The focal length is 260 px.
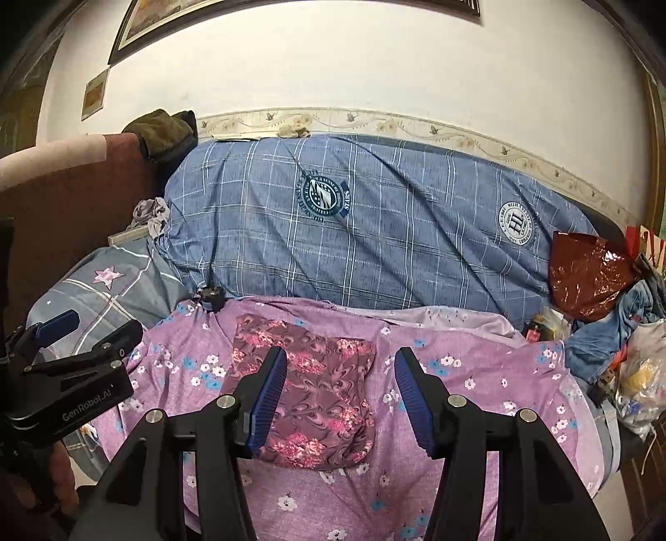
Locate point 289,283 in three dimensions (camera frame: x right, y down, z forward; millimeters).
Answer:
(-117, -3, 628)

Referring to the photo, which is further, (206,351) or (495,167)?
(495,167)

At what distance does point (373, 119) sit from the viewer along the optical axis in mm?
719

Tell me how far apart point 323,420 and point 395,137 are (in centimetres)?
82.0

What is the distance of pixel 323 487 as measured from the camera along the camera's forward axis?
0.25m

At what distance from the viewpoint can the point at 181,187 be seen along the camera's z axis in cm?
61.1

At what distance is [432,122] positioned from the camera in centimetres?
69.6

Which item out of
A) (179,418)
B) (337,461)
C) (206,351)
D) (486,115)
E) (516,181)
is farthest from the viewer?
(486,115)

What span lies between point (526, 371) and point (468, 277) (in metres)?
0.28

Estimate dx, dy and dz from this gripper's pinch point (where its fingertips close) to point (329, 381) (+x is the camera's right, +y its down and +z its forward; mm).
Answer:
(-15, 126, 281)

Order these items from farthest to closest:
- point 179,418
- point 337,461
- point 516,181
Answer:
1. point 516,181
2. point 337,461
3. point 179,418

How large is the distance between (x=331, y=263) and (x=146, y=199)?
70.2 centimetres

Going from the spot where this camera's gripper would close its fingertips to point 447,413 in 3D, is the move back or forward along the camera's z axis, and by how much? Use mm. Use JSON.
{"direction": "back", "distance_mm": 56}

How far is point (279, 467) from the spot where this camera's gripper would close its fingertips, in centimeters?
26.1

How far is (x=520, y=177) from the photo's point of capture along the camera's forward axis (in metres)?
0.57

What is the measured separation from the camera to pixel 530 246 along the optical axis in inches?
22.53

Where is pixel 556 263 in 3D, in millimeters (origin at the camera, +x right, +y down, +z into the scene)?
(627, -61, 533)

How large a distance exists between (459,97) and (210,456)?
103.1cm

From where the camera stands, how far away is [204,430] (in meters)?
0.06

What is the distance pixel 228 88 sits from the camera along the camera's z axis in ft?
2.28

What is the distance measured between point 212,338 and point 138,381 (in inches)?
7.30

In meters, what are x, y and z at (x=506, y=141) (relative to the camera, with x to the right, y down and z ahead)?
(0.621, -0.523, 0.680)

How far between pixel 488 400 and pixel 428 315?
26.0cm

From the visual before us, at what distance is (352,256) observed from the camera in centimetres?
61.9

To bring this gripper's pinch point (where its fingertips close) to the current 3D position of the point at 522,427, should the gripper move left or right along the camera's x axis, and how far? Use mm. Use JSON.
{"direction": "right", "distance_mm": 61}

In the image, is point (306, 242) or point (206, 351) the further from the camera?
point (306, 242)

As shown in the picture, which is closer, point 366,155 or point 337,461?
point 337,461
